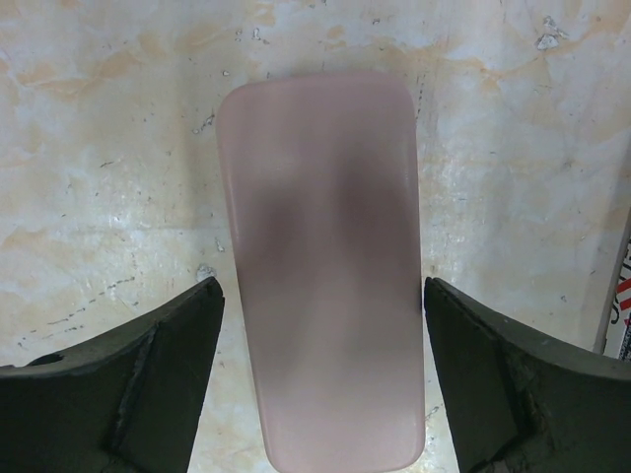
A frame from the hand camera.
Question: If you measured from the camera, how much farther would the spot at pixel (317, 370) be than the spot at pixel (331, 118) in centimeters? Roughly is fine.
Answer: approx. 2 cm

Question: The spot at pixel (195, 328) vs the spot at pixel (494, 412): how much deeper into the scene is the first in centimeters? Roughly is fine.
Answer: approx. 3 cm

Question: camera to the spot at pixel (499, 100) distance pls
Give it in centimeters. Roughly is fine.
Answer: approx. 15 cm

